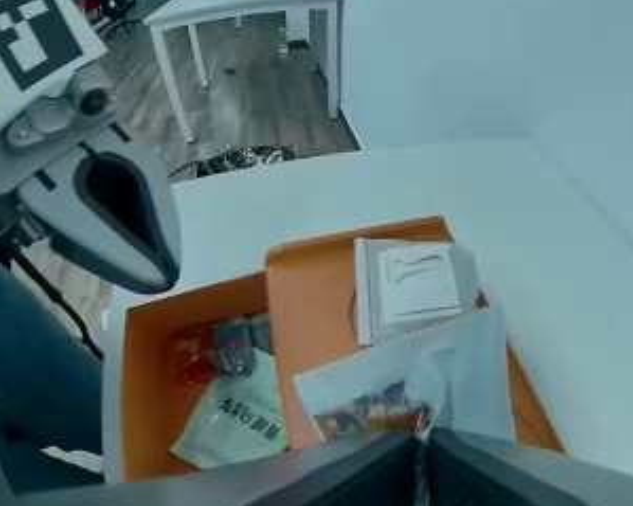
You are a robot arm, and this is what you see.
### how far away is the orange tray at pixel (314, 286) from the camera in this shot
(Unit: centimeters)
22.1 centimeters

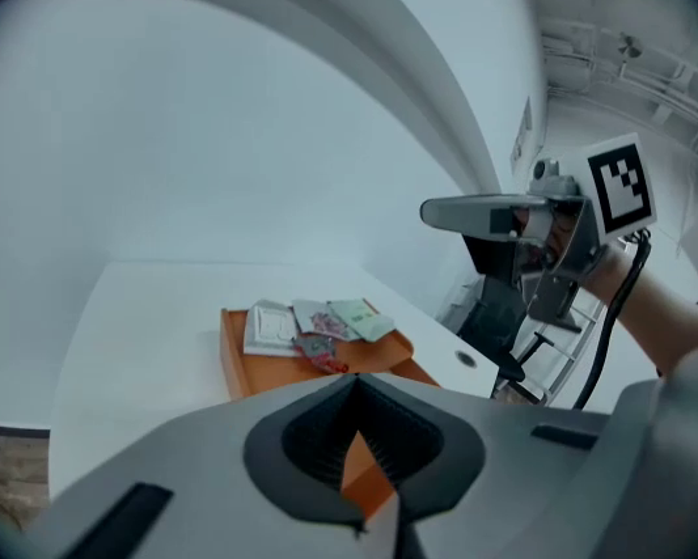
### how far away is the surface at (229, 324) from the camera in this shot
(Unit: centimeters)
20.3 centimeters

